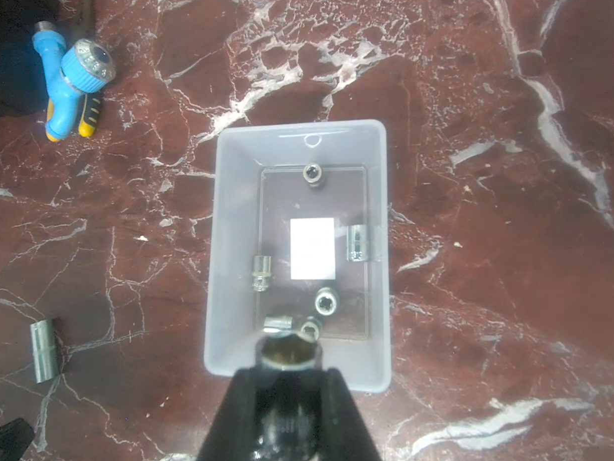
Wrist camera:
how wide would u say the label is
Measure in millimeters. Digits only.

36

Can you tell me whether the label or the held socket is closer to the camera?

held socket

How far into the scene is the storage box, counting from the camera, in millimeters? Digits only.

237

